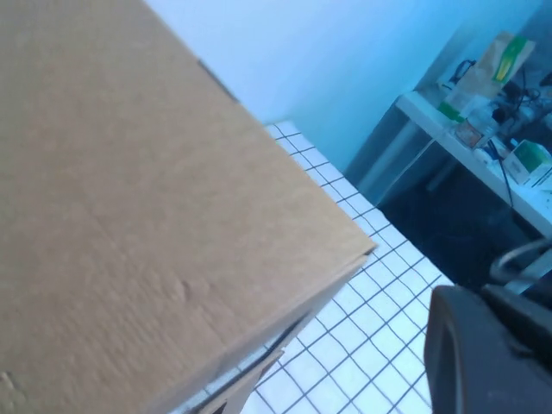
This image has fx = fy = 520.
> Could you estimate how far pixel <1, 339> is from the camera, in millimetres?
214 millimetres
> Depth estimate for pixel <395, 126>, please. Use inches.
52.5 inches
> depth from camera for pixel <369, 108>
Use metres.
1.149 metres
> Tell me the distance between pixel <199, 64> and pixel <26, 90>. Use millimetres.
137 millimetres
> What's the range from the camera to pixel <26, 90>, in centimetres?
31.1 centimetres
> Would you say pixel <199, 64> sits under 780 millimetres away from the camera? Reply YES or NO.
YES
